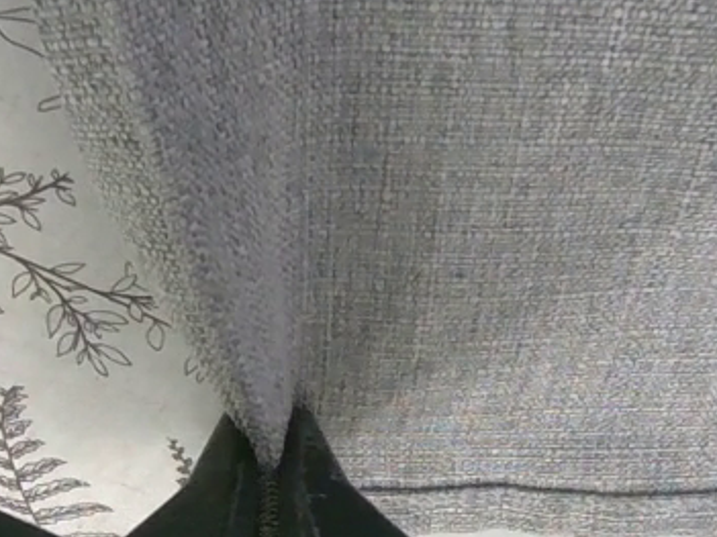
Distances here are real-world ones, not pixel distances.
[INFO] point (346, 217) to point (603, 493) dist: 3 in
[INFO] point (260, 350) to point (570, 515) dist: 3 in
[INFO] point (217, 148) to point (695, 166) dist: 3 in
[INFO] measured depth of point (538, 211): 5 in
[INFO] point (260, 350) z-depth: 5 in
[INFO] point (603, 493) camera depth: 7 in
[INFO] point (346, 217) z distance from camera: 5 in
